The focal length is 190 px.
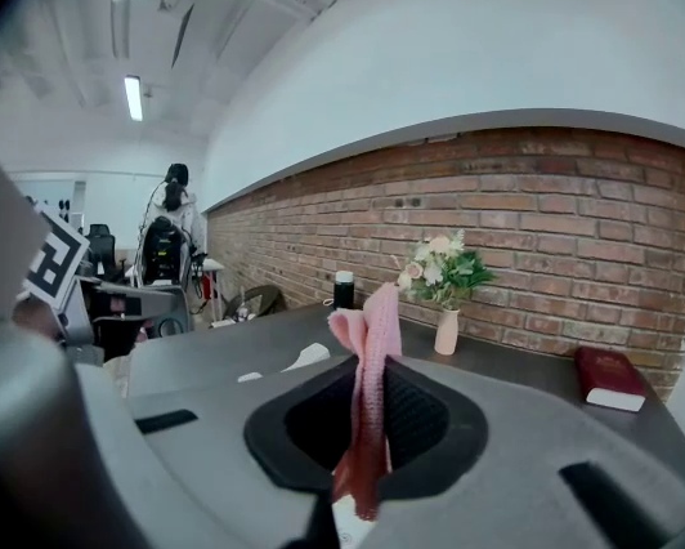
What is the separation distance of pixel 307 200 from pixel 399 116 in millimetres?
712

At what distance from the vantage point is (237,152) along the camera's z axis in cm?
165.3

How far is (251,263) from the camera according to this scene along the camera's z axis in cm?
178.2

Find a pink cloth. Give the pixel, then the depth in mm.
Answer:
(368, 329), 110 mm

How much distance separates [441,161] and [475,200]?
185 mm

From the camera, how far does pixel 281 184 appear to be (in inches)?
50.85

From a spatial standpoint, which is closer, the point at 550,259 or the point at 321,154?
the point at 550,259

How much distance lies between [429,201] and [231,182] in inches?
79.92

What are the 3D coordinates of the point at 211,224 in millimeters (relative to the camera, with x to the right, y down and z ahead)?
(-2490, -885, 3312)

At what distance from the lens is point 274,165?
42.25 inches

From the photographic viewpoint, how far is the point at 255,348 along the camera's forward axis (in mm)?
493

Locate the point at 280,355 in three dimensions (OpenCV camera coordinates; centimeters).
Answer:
(-16.1, 20.4, 47.6)

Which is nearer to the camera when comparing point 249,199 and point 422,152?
point 422,152

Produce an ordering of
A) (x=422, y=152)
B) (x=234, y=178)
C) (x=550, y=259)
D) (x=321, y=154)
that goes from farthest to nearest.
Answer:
(x=234, y=178) > (x=321, y=154) > (x=422, y=152) > (x=550, y=259)

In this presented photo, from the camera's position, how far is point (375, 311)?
112 mm

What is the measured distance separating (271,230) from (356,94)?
1094 millimetres

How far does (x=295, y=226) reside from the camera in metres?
1.190

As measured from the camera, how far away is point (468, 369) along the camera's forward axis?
392mm
